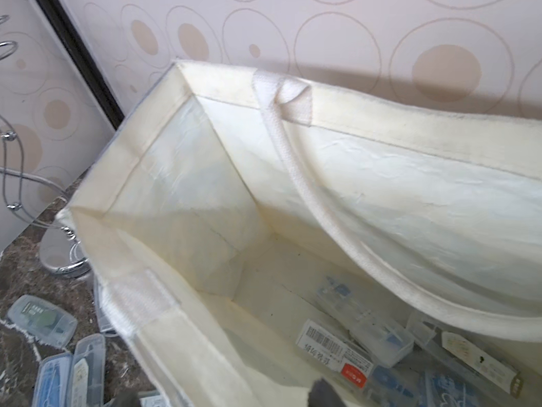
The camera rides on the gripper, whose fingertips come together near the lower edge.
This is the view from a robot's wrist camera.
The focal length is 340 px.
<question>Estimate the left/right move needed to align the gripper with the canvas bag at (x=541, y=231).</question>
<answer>0.171 m to the right</answer>
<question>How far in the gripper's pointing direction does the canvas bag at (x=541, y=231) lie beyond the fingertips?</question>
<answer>0.100 m</answer>
